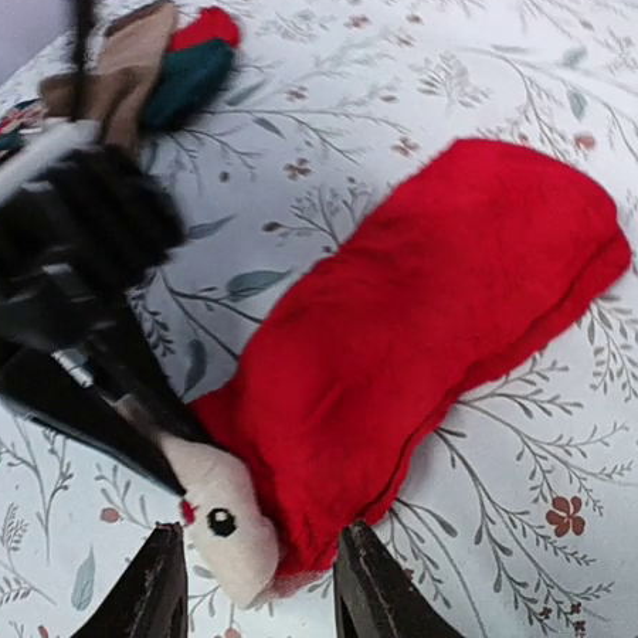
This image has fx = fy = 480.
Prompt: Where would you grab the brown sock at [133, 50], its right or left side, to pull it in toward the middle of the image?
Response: right

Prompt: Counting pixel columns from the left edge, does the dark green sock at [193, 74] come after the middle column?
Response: no

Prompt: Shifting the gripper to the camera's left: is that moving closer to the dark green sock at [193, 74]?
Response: yes

